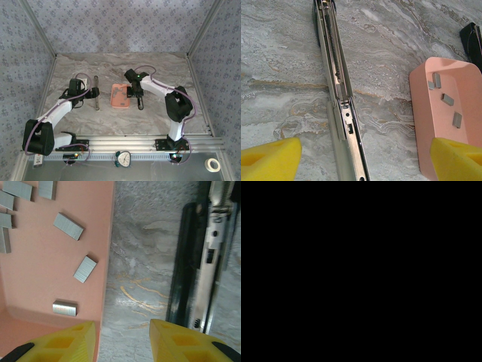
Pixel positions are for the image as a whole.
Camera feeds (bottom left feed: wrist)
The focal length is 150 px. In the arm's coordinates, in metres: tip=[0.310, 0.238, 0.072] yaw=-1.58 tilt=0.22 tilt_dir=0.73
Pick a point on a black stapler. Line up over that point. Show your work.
Black stapler: pixel (205, 256)
Spot straight below the gripper: (130, 291)
Offset right in the picture ≈ 0.055 m
Offset up in the picture ≈ 0.041 m
Picture right, in the arm's axes = (cos(yaw), sin(yaw)) = (cos(-1.58), sin(-1.58)) = (-0.009, -1.000)
Picture up, in the arm's axes = (-sin(yaw), cos(yaw)) = (1.000, -0.009)
Move = offset right × picture right + offset up × picture up = 0.055 × (-0.009, -1.000) + 0.041 × (1.000, -0.009) = (0.041, -0.055) m
Goal = tip + move = (0.310, 0.238) + (0.041, -0.055) = (0.351, 0.183) m
Length of the move = √(0.041² + (-0.055)²) = 0.069 m
Lined up to begin with (within 0.02 m)? 0.069 ≥ 0.02, so no
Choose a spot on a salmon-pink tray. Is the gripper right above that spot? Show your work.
Salmon-pink tray: pixel (38, 283)
Spot straight below the gripper: (130, 291)
Offset right in the picture ≈ -0.099 m
Offset up in the picture ≈ 0.007 m
Picture right, in the arm's axes = (cos(yaw), sin(yaw)) = (cos(-1.58), sin(-1.58)) = (-0.009, -1.000)
Picture up, in the arm's axes = (-sin(yaw), cos(yaw)) = (1.000, -0.009)
Move = offset right × picture right + offset up × picture up = -0.099 × (-0.009, -1.000) + 0.007 × (1.000, -0.009) = (0.008, 0.099) m
Goal = tip + move = (0.310, 0.238) + (0.008, 0.099) = (0.318, 0.337) m
Length of the move = √(0.008² + 0.099²) = 0.099 m
Lined up (within 0.02 m)? 0.099 ≥ 0.02, so no
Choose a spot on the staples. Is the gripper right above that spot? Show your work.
Staples: pixel (85, 268)
Spot straight below the gripper: (130, 291)
Offset right in the picture ≈ -0.042 m
Offset up in the picture ≈ 0.025 m
Picture right, in the arm's axes = (cos(yaw), sin(yaw)) = (cos(-1.58), sin(-1.58)) = (-0.009, -1.000)
Picture up, in the arm's axes = (-sin(yaw), cos(yaw)) = (1.000, -0.009)
Move = offset right × picture right + offset up × picture up = -0.042 × (-0.009, -1.000) + 0.025 × (1.000, -0.009) = (0.025, 0.042) m
Goal = tip + move = (0.310, 0.238) + (0.025, 0.042) = (0.335, 0.280) m
Length of the move = √(0.025² + 0.042²) = 0.049 m
Lined up (within 0.02 m)? 0.049 ≥ 0.02, so no
